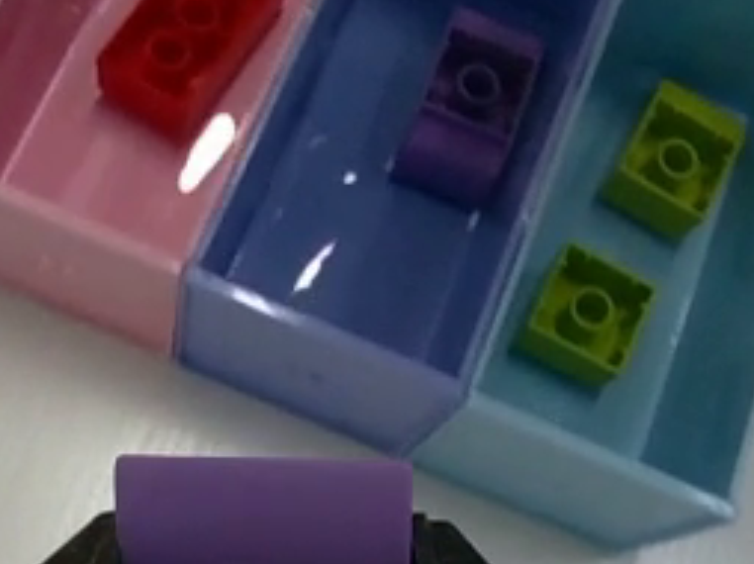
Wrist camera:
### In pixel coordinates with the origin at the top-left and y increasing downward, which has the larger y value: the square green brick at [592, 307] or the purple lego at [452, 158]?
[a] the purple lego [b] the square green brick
b

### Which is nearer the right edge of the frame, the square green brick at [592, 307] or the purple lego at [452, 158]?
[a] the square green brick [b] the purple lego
a

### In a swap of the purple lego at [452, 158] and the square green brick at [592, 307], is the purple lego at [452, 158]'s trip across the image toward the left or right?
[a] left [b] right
b

